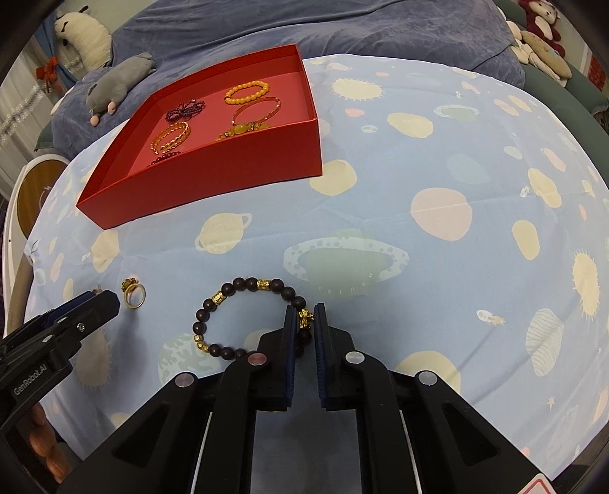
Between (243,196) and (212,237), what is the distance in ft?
0.127

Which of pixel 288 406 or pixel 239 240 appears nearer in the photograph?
pixel 288 406

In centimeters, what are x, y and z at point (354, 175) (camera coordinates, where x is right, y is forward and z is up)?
(3.6, 16.2, 5.8)

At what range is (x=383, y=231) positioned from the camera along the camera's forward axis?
0.140 m

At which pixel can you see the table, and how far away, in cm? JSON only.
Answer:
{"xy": [418, 160], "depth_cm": 16.2}

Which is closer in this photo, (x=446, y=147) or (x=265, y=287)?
(x=265, y=287)

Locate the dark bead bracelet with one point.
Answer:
[244, 315]

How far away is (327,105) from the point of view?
0.210 m

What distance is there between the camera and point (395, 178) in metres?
0.156

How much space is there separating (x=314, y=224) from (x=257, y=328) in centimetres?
7.3

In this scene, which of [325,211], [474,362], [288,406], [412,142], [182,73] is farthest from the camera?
[182,73]

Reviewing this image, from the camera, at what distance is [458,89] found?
21.6 centimetres

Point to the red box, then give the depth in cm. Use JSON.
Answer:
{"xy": [213, 178], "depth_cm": 15.6}

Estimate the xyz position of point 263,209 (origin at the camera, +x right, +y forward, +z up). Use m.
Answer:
(-0.030, 0.161, 0.032)

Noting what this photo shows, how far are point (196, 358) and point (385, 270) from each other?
0.124m

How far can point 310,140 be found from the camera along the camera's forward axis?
135mm

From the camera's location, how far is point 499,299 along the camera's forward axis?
0.108 m

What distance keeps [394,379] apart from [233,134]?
0.239 m

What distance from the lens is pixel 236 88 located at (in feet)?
0.863

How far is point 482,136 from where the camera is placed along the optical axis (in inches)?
6.68
